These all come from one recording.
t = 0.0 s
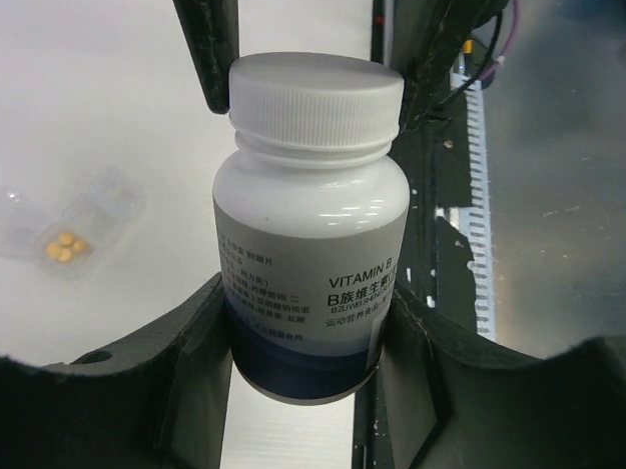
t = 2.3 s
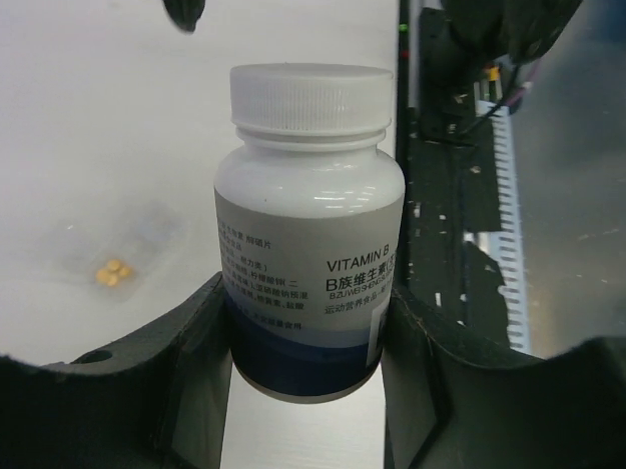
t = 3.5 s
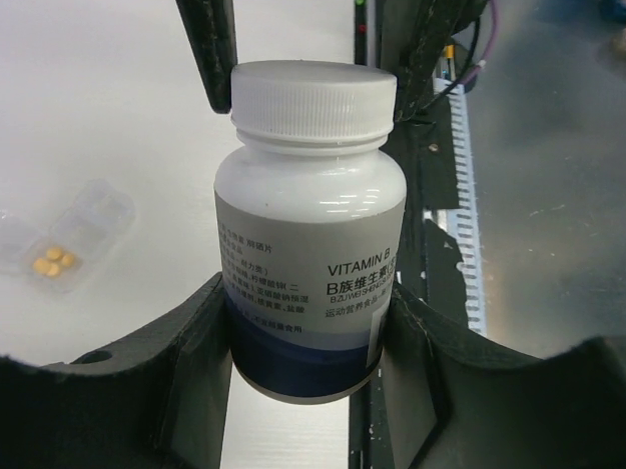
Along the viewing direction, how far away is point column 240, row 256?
9.6 cm

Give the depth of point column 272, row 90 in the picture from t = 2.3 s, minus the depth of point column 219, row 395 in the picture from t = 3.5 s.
-3.6 cm

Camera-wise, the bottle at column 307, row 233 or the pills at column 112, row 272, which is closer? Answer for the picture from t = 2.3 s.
The bottle

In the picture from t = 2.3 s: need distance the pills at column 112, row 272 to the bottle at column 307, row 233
30.5 cm

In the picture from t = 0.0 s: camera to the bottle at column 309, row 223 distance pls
8.4 cm

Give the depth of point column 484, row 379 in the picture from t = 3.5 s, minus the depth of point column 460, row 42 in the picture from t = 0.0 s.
-2.6 cm

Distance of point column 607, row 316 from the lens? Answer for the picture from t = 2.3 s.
40.6 cm

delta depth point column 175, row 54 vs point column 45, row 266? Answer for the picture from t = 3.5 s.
8.9 cm

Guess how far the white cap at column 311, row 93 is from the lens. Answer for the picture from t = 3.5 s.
7.8 cm

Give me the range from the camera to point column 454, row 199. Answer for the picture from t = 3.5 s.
42.7 cm

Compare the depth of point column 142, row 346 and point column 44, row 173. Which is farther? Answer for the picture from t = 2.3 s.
Point column 44, row 173

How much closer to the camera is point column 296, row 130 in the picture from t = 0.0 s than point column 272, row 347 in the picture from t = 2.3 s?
2.6 cm

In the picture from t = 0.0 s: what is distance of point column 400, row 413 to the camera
10.4 cm

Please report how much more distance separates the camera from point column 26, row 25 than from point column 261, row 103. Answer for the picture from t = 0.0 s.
27.1 cm

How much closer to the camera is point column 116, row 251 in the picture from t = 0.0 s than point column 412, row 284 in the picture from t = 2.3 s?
6.4 cm

